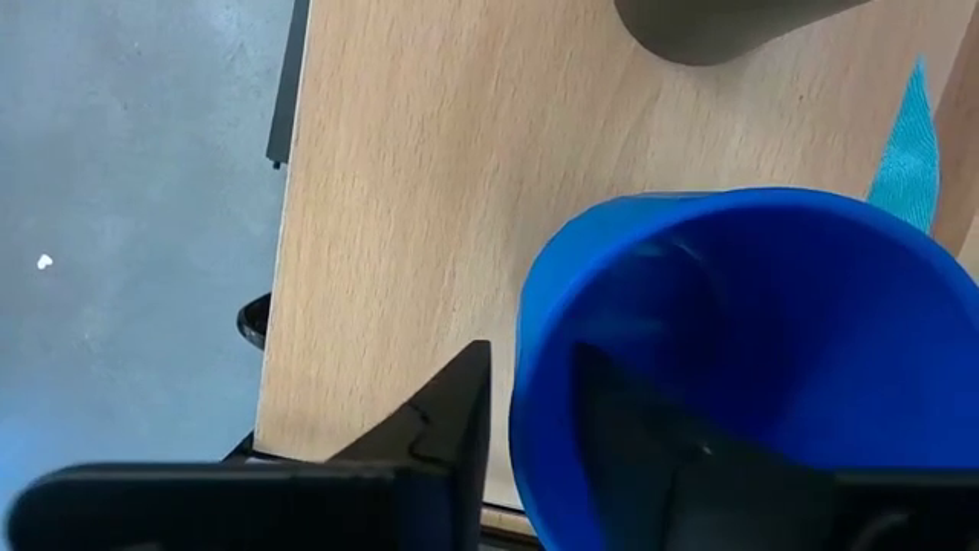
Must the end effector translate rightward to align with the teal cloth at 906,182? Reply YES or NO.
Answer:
YES
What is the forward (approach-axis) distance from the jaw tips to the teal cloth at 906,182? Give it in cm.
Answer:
19.0 cm
